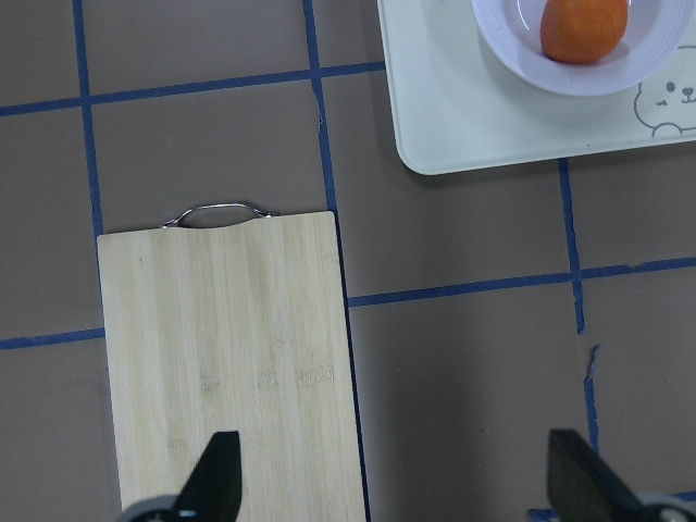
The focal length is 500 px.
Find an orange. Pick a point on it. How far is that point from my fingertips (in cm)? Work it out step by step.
Where the fingertips would meet: at (390, 443), depth ≈ 16.0 cm
Orange: at (581, 29), depth ≈ 45.2 cm
Ahead = object depth − fingertip depth = 45.2 − 16.0 = 29.2 cm
Right of the fingertips ≈ 19.5 cm
Down from the fingertips ≈ -26.7 cm
Total distance = √(ahead² + right² + down²) = √(29.2² + 19.5² + (-26.7)²) = 44.1 cm
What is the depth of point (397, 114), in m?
0.512
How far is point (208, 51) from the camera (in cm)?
51.9
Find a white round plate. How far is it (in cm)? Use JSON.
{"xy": [508, 22], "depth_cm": 51.9}
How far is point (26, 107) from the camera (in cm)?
52.0
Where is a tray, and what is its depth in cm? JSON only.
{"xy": [464, 114], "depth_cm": 51.5}
